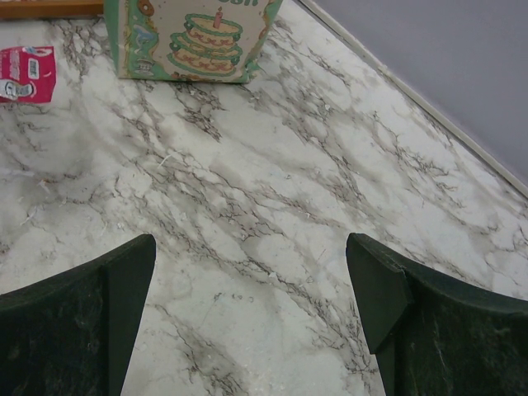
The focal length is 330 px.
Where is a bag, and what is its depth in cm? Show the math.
Position in the image: (187, 40)
Edges: (110, 41), (263, 41)
Apparent span = 263 − 110 = 153 px
True span ≈ 19.8 cm
Depth = focal length × true span / apparent span = 330 × 19.8 / 153 = 42.7 cm
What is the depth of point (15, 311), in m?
0.07
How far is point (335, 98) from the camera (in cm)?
51.9
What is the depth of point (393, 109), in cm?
53.7
